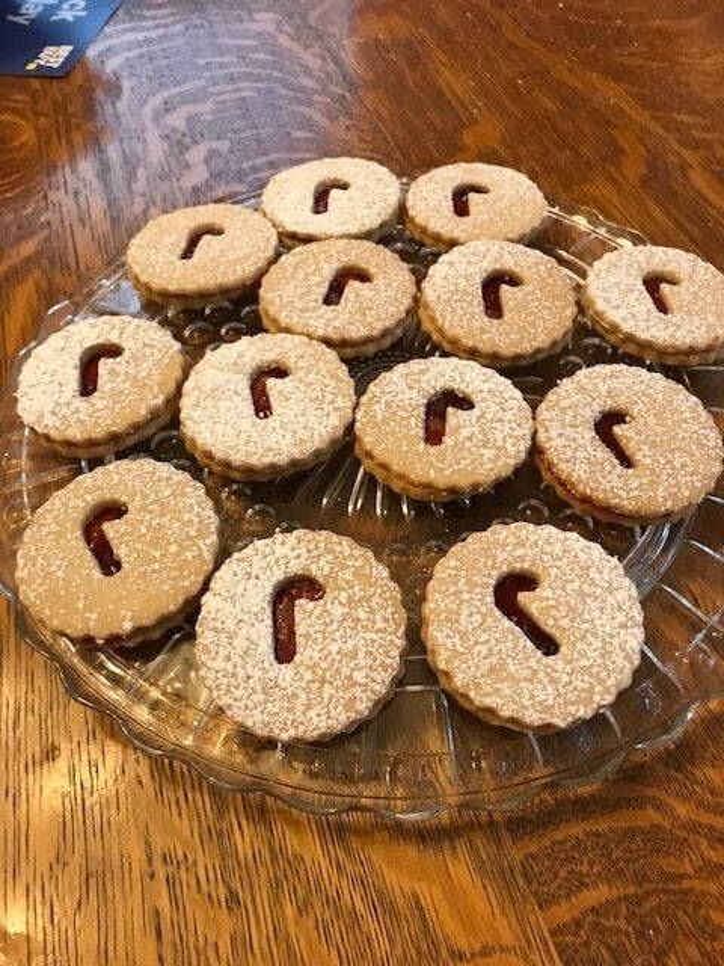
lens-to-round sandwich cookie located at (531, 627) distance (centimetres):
36.5
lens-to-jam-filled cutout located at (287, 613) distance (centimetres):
36.5
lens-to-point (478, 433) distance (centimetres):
40.4
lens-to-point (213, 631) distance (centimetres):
36.1
